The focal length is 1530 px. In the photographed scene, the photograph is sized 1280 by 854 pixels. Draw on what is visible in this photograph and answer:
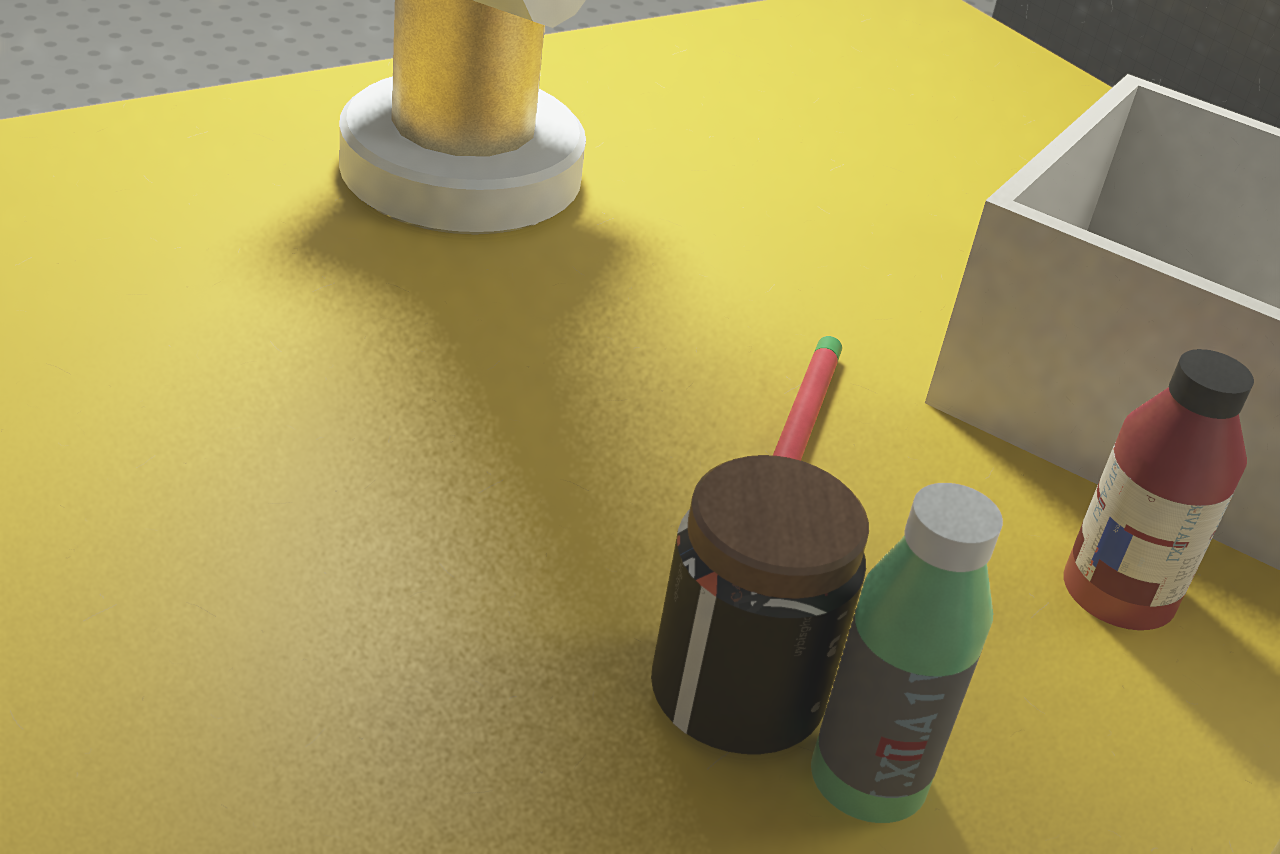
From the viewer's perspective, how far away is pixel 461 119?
84.8cm

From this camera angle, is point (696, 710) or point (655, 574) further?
point (655, 574)

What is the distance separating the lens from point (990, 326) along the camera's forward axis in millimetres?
747

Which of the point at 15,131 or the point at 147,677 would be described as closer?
the point at 147,677

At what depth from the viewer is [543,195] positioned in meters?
0.866

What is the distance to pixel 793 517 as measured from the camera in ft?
1.808

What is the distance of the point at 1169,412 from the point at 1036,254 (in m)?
0.121

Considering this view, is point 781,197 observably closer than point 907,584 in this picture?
No

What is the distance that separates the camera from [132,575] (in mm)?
625

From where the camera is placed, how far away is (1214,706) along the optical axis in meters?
0.644

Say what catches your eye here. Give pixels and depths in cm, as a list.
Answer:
- bottle [909,658]: 52.1 cm

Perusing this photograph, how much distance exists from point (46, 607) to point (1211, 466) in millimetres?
470

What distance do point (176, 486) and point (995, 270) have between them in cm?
39.1

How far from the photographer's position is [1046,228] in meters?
0.706

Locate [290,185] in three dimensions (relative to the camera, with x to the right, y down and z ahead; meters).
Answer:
(-0.201, -0.139, 0.881)

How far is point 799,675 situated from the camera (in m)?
0.561

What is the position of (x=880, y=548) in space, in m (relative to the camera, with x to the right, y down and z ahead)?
(0.109, 0.055, 0.696)

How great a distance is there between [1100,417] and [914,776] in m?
0.252
